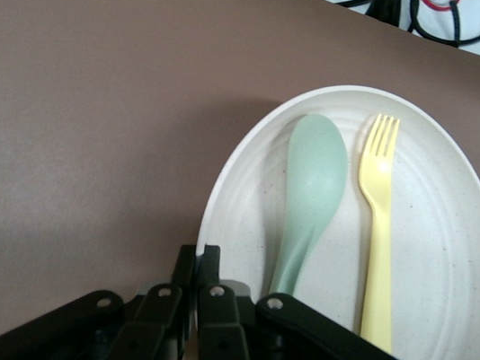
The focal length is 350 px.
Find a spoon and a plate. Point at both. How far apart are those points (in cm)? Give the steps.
Spoon: pixel (317, 166), depth ≈ 18.9 cm
Plate: pixel (448, 315), depth ≈ 20.7 cm
Gap in the image plane ≈ 12.4 cm
Depth gap = 20.7 − 18.9 = 1.8 cm
Total distance = √(gap in the image plane² + depth gap²) = √(12.4² + 1.8²) = 12.5 cm
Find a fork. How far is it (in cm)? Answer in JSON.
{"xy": [375, 173], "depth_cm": 21.0}
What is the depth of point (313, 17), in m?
0.28
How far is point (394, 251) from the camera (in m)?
0.21
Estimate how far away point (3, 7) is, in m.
0.23
